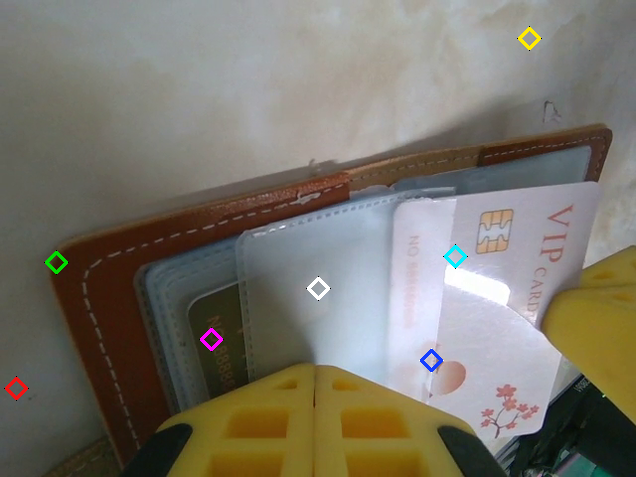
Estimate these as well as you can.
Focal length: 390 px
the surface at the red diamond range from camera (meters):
0.06
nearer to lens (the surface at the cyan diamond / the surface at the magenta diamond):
surface at the magenta diamond
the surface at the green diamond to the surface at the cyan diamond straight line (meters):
0.08
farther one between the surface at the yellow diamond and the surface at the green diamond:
surface at the yellow diamond
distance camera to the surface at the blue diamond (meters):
0.11
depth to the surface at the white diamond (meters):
0.08
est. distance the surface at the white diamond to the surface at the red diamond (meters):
0.06
